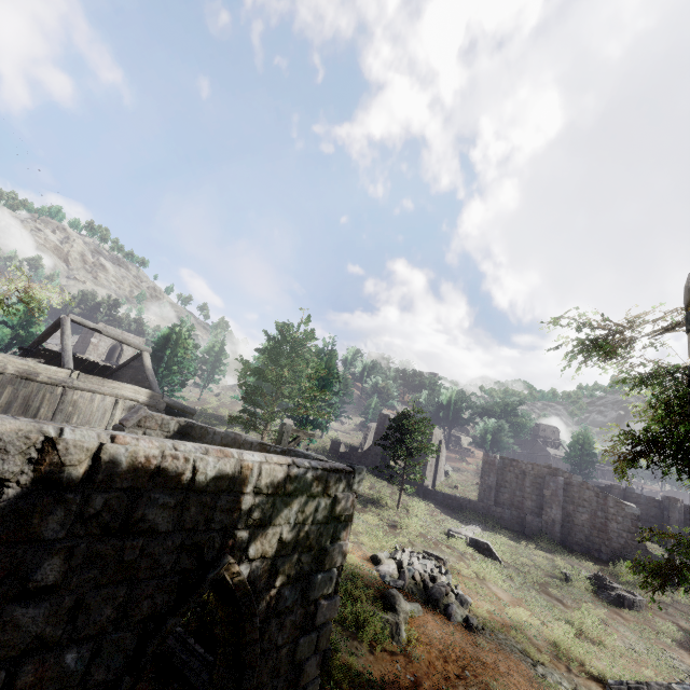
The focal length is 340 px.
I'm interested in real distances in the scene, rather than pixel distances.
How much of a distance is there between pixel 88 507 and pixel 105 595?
34.4 inches

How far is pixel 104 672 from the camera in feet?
10.3

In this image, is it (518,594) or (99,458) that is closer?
(99,458)

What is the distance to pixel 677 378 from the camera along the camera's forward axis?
612cm

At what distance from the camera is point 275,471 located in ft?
15.8

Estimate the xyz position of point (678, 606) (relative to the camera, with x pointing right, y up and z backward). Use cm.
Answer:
(1934, -1516, -2000)

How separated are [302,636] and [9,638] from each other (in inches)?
162

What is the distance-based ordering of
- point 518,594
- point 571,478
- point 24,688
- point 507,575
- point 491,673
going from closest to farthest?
point 24,688 → point 491,673 → point 518,594 → point 507,575 → point 571,478

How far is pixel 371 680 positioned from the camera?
8.23 m

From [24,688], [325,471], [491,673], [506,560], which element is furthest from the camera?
[506,560]

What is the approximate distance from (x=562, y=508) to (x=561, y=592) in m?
10.6

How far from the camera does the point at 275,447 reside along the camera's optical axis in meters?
7.68

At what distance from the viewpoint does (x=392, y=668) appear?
884cm

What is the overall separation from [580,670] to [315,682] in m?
12.1

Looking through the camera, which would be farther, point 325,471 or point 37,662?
point 325,471

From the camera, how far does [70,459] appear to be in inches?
113

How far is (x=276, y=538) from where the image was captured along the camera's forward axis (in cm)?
489

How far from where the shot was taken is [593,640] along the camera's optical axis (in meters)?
14.9

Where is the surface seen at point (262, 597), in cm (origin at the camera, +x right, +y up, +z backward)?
(-113, -346, -471)

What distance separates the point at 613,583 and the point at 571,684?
1324 centimetres

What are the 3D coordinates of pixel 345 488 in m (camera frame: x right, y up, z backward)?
(0.01, -2.63, -6.30)

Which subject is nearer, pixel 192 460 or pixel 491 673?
pixel 192 460

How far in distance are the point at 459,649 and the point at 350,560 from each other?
177 inches
